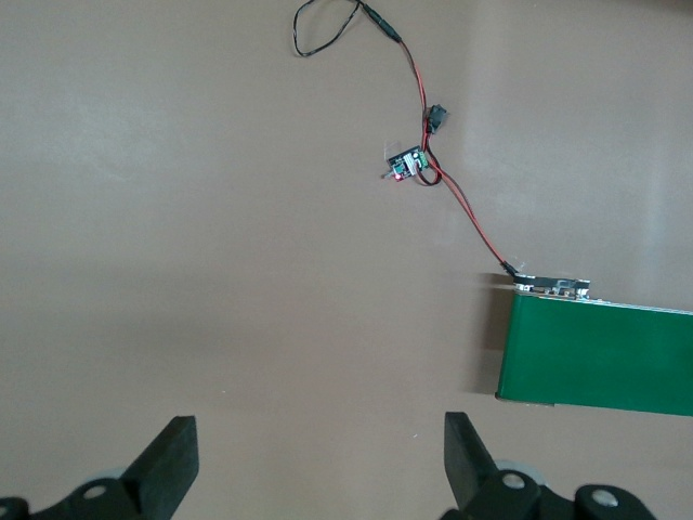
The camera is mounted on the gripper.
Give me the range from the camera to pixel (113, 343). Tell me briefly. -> The depth of pixel (113, 343) is 0.621 m.
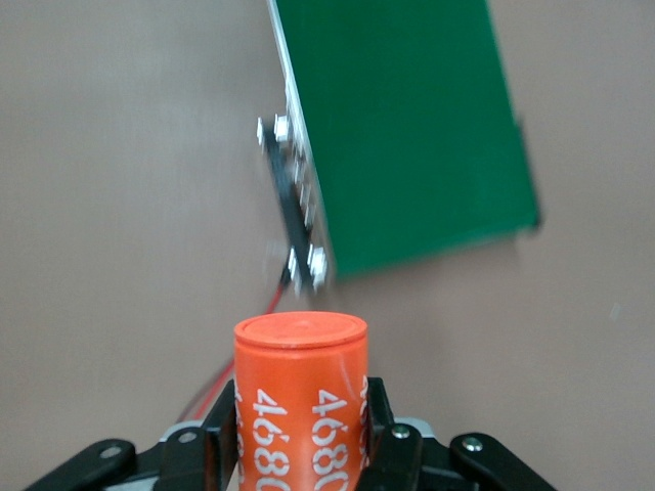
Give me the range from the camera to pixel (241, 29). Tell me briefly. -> The depth of pixel (241, 29) is 0.322 m.
